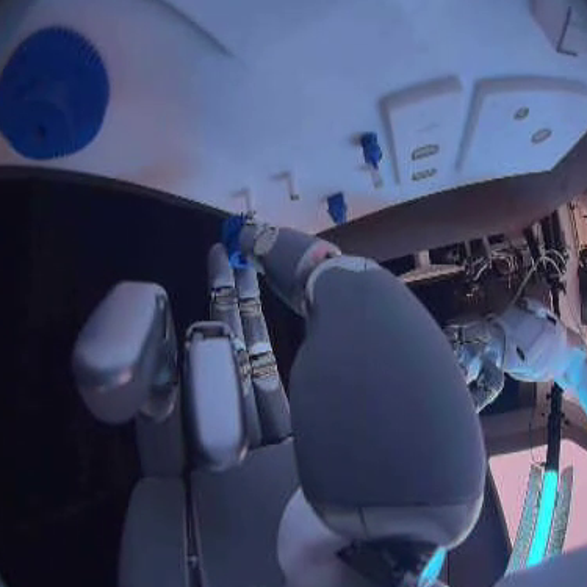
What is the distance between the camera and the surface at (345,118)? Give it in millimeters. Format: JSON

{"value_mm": 118}

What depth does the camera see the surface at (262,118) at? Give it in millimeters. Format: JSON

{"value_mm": 110}

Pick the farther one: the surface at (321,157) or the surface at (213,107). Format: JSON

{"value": "surface at (321,157)"}

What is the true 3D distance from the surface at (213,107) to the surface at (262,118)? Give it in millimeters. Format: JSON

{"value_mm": 29}

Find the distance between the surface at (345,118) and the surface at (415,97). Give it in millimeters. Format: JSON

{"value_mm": 45}

